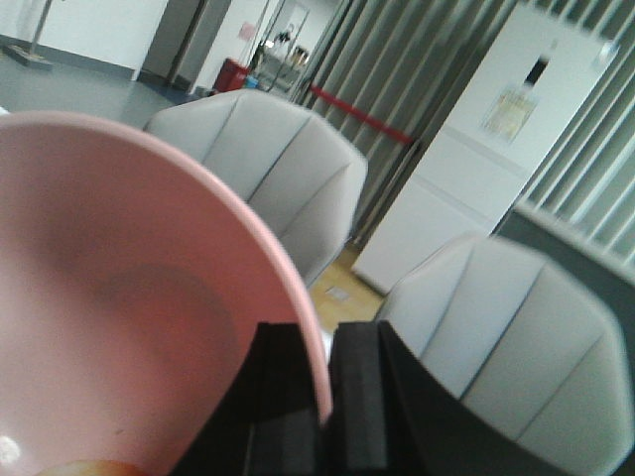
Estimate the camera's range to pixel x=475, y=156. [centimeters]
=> 282.9 cm
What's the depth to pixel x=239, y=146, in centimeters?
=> 107.4 cm
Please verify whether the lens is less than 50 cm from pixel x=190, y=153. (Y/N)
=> N
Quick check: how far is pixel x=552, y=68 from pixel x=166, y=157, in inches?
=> 116.9 in
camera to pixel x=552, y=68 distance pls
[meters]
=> 2.649 m
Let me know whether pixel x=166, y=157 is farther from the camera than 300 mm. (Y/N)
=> N
